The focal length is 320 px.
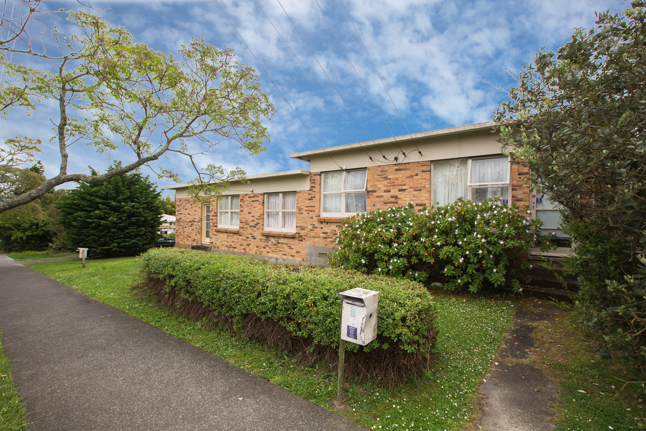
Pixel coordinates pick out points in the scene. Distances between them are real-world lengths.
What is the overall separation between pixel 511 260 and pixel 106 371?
779 centimetres

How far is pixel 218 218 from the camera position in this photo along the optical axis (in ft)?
51.0

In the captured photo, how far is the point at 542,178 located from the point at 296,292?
2.98 meters

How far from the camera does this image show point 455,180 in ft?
27.2

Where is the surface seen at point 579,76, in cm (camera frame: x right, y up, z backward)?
(277, 150, -344)

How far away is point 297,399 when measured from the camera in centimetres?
327

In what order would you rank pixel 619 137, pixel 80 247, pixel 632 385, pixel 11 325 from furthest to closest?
pixel 80 247 > pixel 11 325 > pixel 632 385 > pixel 619 137

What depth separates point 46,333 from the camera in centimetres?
550

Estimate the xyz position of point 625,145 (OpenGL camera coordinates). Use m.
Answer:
(2.52, 0.58, -2.66)

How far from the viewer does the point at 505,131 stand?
3.73 meters

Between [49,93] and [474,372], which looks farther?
[49,93]

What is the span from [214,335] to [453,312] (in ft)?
13.7

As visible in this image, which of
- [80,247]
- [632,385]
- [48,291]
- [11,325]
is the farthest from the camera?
[80,247]

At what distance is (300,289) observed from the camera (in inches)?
155

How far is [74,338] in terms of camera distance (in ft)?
17.1

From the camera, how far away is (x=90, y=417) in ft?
10.0

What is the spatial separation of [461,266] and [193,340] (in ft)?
17.7

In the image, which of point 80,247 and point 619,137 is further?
point 80,247

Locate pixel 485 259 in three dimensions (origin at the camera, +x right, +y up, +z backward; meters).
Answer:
(3.28, -0.88, -6.43)

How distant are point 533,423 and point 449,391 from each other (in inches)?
29.1

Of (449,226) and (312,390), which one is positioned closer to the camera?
(312,390)

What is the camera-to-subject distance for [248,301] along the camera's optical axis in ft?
14.7

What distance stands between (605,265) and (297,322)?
347 cm
